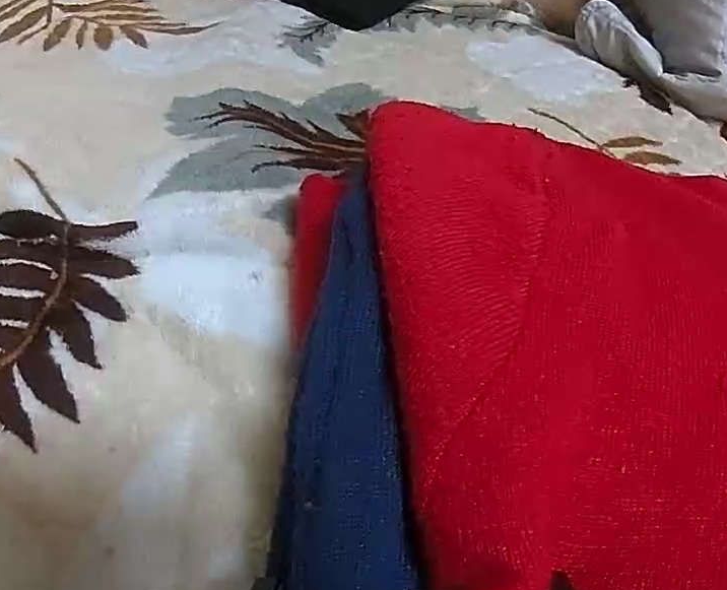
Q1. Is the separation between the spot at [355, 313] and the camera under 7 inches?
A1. yes

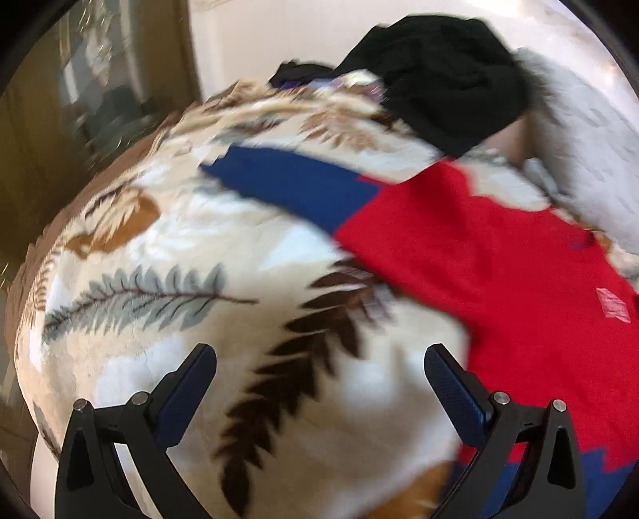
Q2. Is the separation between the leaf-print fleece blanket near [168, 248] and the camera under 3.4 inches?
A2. no

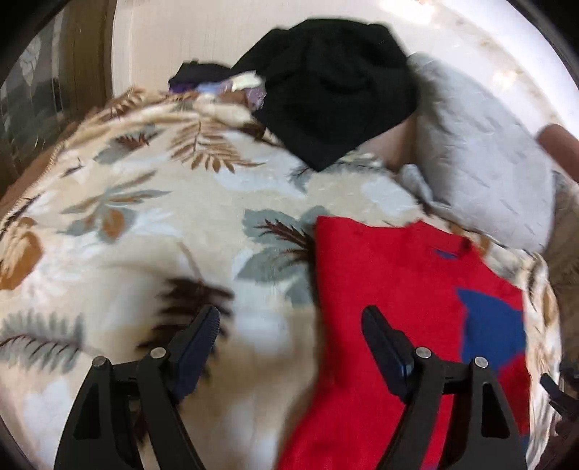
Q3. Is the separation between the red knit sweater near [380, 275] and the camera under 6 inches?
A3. no

